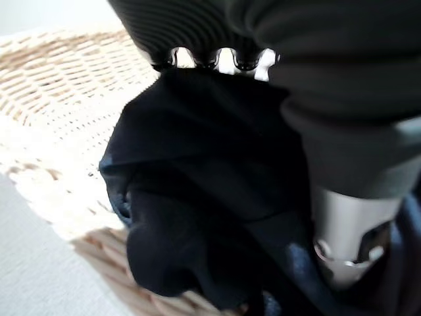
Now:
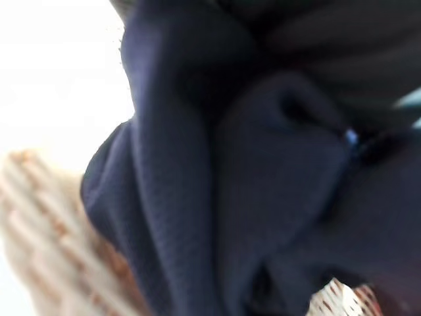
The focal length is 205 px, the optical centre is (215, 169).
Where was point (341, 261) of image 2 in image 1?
out of view
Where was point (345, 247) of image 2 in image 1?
out of view
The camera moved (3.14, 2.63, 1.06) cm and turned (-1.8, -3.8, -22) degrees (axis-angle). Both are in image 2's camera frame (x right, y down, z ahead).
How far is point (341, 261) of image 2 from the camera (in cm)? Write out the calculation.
Same point in image 1: out of view, so can't triangulate
Depth ≈ 5.4 cm
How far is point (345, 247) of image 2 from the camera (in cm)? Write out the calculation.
Same point in image 1: out of view, so can't triangulate
Depth ≈ 5.2 cm
